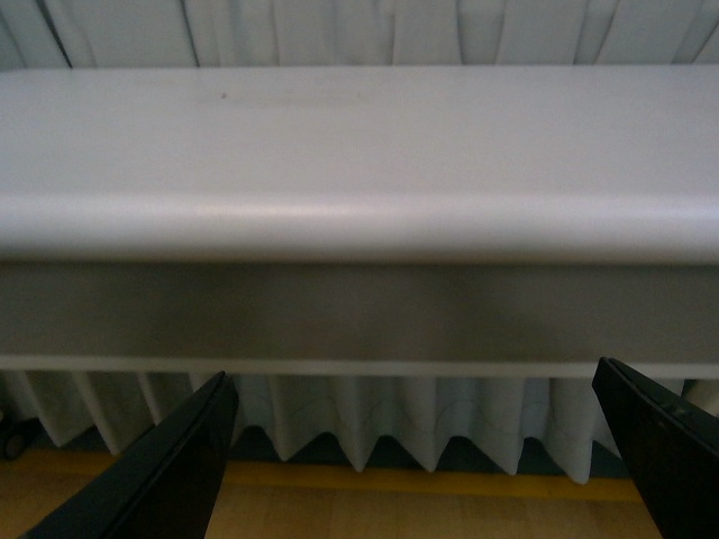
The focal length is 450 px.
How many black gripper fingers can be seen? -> Two.
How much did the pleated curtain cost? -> The photo doesn't show what the curtain cost, so I can't tell.
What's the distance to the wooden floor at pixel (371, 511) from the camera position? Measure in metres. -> About 0.780 m.
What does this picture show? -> A pale, smooth surface with a rounded front edge spans the view, with a pleated light curtain behind and below it, a wood-toned floor at the bottom, and a dark gripper finger on each side.
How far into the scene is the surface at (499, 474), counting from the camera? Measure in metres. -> Maybe 0.826 m.
